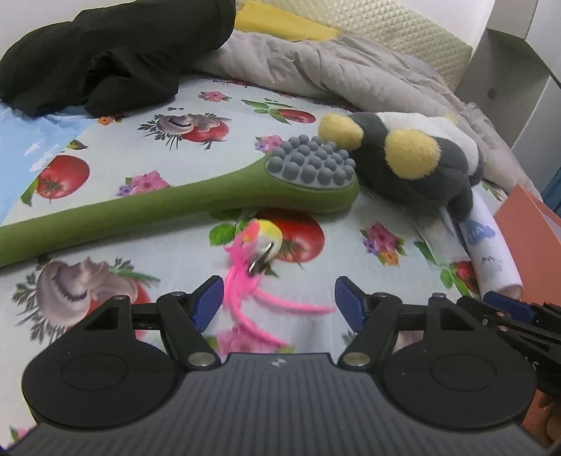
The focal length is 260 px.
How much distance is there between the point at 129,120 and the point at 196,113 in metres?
0.104

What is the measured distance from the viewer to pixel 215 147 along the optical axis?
0.310 meters

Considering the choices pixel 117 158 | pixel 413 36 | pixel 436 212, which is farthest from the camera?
pixel 413 36

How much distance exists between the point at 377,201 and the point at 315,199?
0.117m

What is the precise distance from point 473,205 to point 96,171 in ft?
1.653

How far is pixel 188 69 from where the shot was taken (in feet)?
1.598

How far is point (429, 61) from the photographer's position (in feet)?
4.548

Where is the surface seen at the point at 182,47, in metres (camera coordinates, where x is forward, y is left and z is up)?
(0.358, 0.169, 0.301)

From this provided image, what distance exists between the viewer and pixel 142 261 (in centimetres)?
18.3

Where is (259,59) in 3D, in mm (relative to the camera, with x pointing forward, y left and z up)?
(501, 45, 358)

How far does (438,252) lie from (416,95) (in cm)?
41.7

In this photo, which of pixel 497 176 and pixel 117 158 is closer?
pixel 117 158

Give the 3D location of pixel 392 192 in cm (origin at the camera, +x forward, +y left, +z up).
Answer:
(29.5, -13.6, 3.5)

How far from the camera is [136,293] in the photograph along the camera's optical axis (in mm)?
164

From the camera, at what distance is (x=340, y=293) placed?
0.134m

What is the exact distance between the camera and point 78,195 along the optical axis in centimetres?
20.5

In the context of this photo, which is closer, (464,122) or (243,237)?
(243,237)

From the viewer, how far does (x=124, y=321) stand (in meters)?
0.069

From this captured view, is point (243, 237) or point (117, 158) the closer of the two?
point (243, 237)

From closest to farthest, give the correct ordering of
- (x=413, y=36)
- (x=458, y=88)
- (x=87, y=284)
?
(x=87, y=284)
(x=413, y=36)
(x=458, y=88)

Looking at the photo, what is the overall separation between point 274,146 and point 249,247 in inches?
7.37

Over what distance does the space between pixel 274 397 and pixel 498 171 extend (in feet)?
2.597

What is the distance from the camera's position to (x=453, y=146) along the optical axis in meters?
0.245
